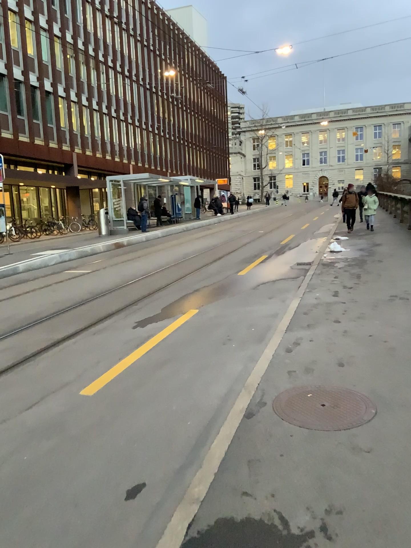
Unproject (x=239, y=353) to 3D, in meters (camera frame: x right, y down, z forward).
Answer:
(0.37, 0.90, 4.84)

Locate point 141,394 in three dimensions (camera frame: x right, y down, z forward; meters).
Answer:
(-0.56, 1.12, 4.05)

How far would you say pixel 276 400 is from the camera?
3.53 m

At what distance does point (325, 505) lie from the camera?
7.57ft

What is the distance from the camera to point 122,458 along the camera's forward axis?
304 cm

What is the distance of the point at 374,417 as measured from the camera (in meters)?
3.13

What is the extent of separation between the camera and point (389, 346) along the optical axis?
4383 mm

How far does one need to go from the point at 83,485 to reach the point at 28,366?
2.38 metres

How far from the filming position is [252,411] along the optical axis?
340 centimetres

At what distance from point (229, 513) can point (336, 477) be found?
25.3 inches

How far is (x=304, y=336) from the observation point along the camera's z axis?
4.97 m

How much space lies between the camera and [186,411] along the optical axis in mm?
3654

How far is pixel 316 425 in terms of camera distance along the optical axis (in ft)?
10.1

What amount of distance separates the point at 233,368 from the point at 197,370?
14.2 inches

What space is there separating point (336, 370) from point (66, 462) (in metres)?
2.32

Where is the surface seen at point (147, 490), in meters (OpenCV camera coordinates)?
(-0.33, 1.30, 2.67)
